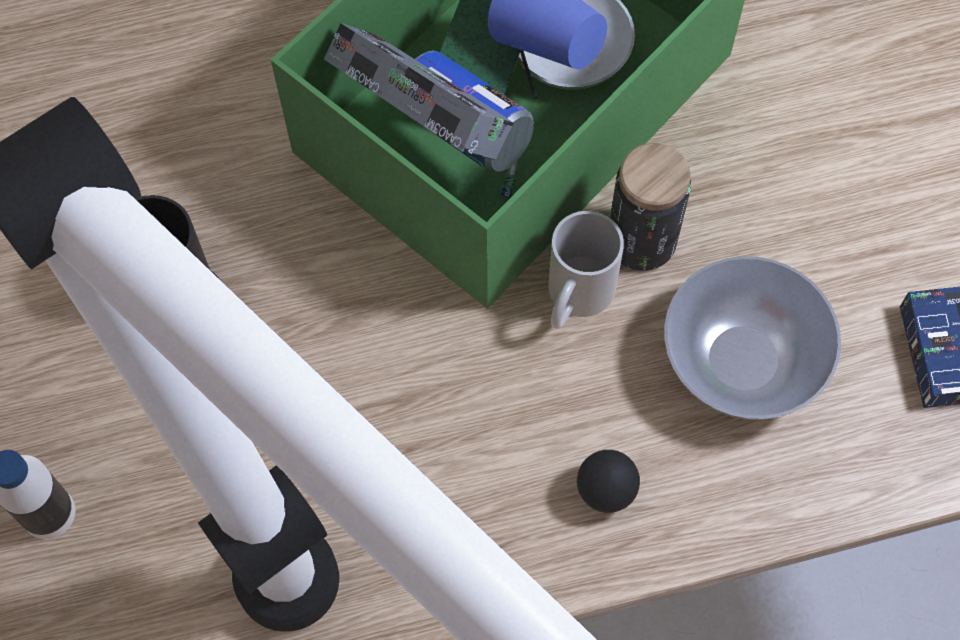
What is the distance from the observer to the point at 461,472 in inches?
56.41

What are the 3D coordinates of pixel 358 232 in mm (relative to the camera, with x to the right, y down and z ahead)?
(-119, -86, 1530)

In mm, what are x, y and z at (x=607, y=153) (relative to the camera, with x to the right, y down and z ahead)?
(121, -158, 1482)

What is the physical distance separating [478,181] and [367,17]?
19.3cm

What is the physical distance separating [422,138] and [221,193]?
207 millimetres

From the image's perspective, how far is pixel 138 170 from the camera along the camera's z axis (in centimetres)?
155.9

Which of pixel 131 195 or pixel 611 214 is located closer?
pixel 131 195

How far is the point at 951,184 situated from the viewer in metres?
1.548

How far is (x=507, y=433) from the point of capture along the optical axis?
1.447 meters

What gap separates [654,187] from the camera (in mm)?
1390

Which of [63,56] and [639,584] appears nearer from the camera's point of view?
[639,584]

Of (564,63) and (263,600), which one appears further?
(564,63)

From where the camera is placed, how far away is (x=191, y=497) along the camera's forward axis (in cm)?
142.5

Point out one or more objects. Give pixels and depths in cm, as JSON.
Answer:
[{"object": "mug", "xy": [584, 252], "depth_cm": 150.6}, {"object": "bowl", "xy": [752, 338], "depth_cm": 147.9}]

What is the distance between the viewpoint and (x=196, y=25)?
5.335ft

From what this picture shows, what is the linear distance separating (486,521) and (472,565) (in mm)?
569

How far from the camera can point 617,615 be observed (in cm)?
229.1

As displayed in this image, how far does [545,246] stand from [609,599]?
34.9cm
